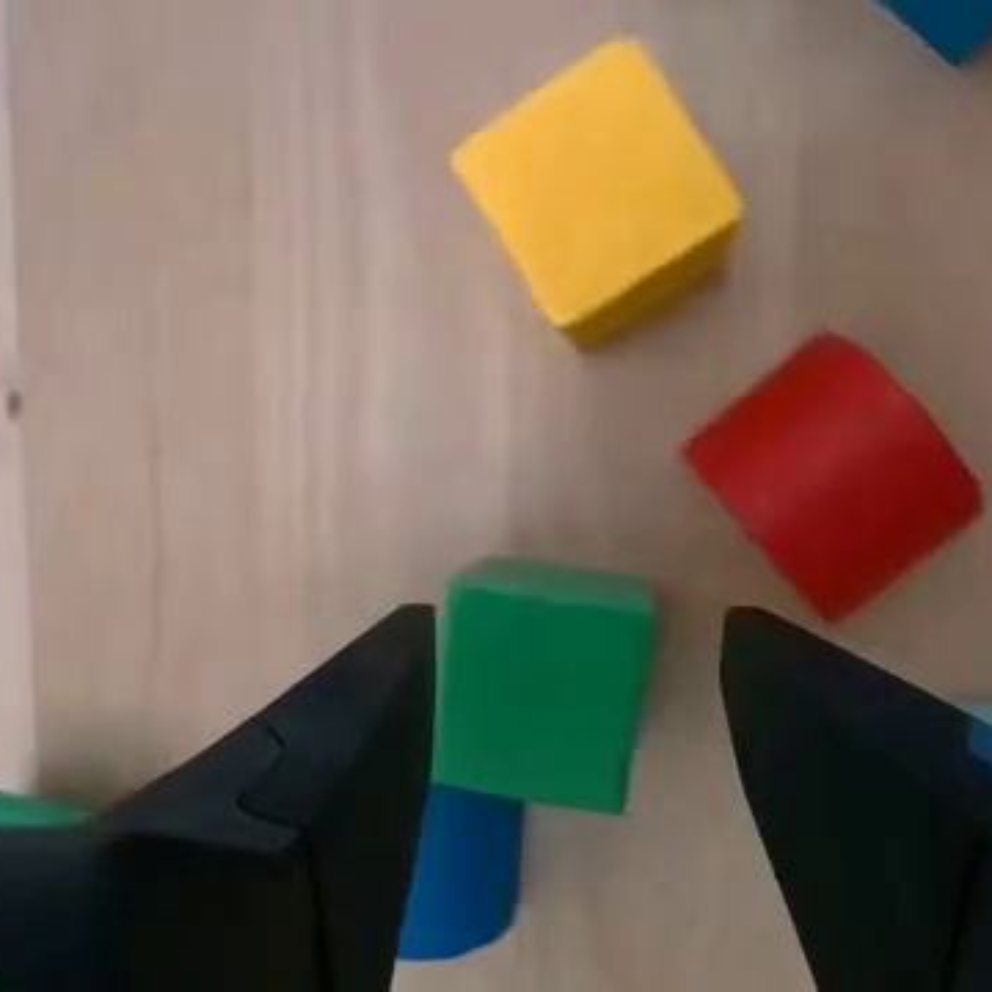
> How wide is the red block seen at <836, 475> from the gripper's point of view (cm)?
It measures about 3.0 cm.
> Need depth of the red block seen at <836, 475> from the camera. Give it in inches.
5.0 in, roughly.
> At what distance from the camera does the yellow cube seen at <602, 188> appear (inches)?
Approximately 4.7 in.
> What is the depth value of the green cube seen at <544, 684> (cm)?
The camera is 12.4 cm from the green cube seen at <544, 684>.
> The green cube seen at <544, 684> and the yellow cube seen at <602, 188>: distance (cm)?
About 6.8 cm.
